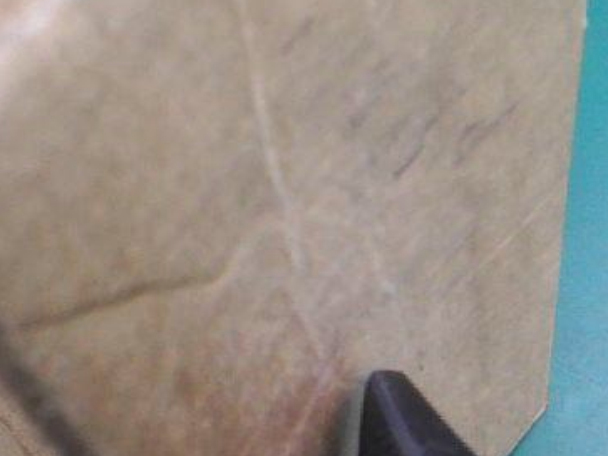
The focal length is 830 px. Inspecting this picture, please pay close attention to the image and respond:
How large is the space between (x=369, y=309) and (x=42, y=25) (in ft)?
0.21

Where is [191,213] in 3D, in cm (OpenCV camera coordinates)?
(-1.0, -0.1, 7.5)

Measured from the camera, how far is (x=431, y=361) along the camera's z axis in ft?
0.45

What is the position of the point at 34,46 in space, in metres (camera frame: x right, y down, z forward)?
(-0.019, -0.013, 0.057)

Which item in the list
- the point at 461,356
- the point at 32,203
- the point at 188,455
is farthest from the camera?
the point at 461,356

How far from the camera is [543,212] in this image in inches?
5.88

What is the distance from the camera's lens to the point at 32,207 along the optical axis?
6.1cm

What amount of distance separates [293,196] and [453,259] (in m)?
0.05

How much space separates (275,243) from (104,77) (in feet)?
0.10

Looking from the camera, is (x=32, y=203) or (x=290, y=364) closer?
(x=32, y=203)

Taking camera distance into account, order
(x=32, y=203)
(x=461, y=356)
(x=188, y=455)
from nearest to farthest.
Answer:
(x=32, y=203) → (x=188, y=455) → (x=461, y=356)

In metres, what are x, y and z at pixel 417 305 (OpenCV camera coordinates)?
(0.017, 0.011, 0.124)

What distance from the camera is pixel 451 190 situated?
0.384ft

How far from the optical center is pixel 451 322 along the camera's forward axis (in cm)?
13.8

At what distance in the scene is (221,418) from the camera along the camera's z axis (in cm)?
9.0

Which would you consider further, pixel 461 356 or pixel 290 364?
pixel 461 356

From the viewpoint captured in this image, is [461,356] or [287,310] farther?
[461,356]

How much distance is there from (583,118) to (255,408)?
0.651 feet

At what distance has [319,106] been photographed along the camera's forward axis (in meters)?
0.08

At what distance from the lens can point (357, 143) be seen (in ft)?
0.30

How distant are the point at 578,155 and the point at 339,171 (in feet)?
0.60

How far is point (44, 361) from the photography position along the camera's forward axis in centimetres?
6.6

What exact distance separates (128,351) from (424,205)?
0.170 ft
